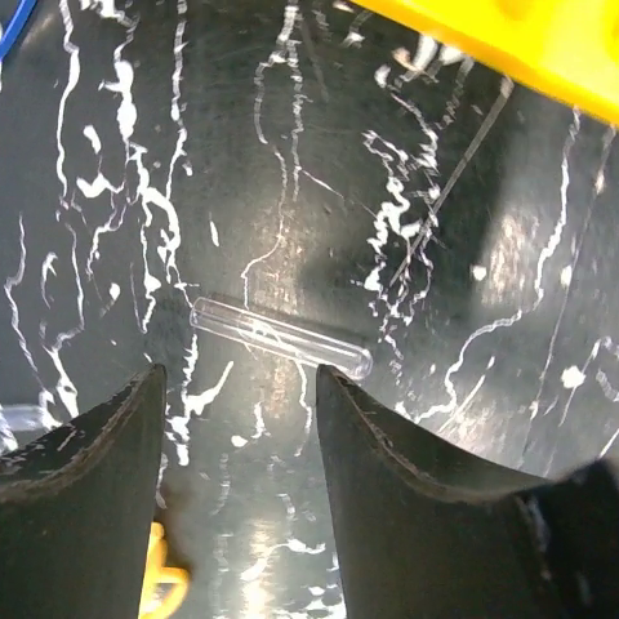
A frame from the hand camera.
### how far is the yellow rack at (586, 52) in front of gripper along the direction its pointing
6.3 cm

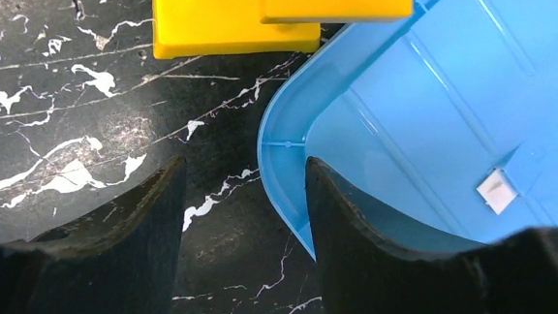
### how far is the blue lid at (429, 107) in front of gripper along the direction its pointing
4.6 cm

